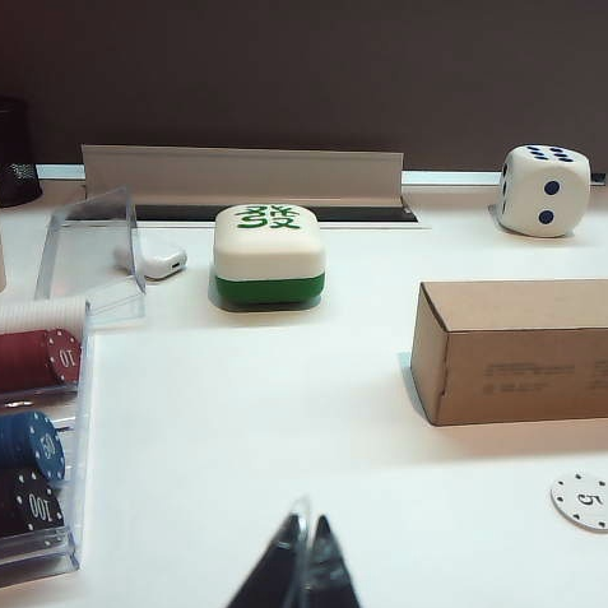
The large die located at (544, 179) has a width of 0.093 m.
By my estimate, the large die located at (544, 179) is 0.603 m from the camera.
